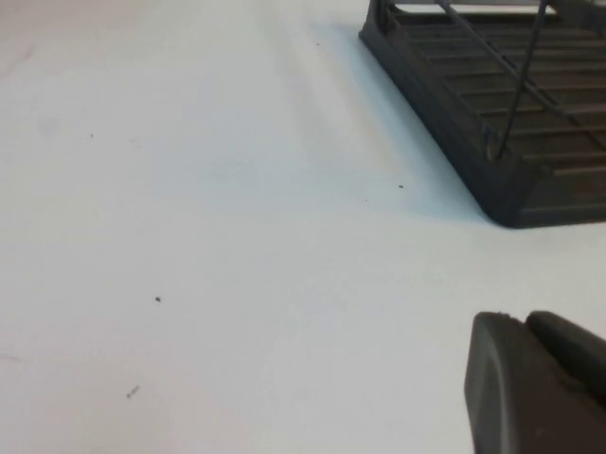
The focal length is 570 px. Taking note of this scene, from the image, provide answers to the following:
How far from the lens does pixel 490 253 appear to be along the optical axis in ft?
1.112

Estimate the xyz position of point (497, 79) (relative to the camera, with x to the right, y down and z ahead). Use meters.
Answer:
(0.164, -0.127, 0.474)

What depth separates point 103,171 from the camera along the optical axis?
15.23 inches

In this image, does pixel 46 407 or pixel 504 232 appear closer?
pixel 46 407

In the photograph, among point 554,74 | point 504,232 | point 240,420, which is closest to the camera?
point 240,420

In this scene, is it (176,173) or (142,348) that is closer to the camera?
(142,348)

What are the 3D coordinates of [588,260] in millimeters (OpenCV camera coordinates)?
(169, 15, 335)

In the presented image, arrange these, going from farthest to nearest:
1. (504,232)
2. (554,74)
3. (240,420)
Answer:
(554,74) > (504,232) > (240,420)

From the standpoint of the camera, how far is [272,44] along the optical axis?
55.9cm

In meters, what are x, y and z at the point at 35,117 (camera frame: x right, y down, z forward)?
(-0.197, -0.088, 0.436)

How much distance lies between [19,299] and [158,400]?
0.332ft

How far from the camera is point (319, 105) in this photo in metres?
0.472

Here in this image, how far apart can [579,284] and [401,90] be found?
0.231 m

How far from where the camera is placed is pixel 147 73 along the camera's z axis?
497 mm

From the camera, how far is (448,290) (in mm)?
315

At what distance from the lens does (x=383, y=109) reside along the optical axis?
471 mm

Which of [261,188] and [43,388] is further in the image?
[261,188]

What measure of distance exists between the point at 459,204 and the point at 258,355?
0.579 feet

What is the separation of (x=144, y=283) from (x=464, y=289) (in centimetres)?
17.5

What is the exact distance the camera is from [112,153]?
40.3cm

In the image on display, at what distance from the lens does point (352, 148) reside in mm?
425

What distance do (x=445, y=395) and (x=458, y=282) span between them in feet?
0.254

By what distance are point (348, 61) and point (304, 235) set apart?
0.842 ft
